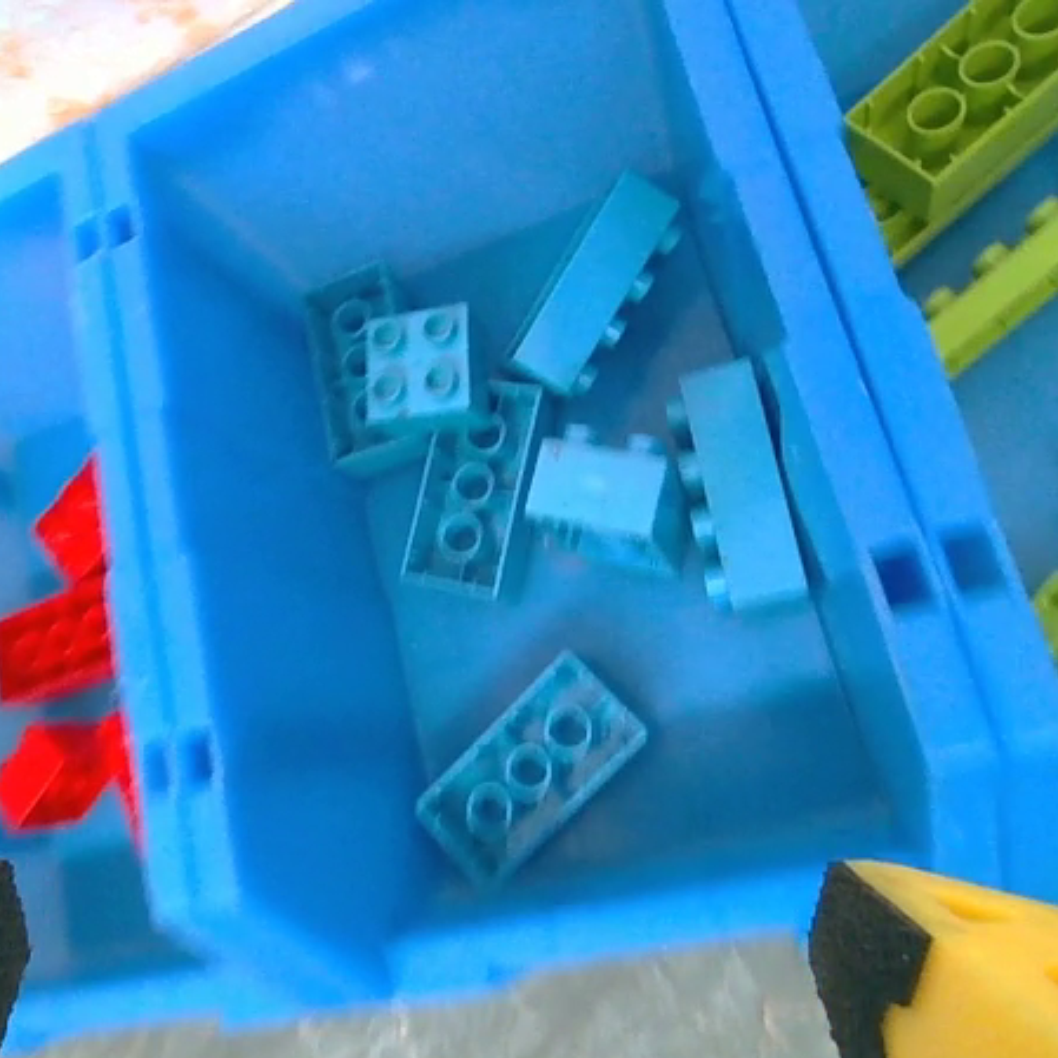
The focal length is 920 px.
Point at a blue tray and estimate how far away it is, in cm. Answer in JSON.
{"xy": [441, 140], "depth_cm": 26.1}
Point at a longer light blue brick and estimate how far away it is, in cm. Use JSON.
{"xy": [729, 472], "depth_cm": 24.2}
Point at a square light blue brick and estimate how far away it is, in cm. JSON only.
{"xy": [609, 505], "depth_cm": 21.8}
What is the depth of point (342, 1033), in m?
0.293
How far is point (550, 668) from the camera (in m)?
0.258
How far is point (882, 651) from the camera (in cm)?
16.2
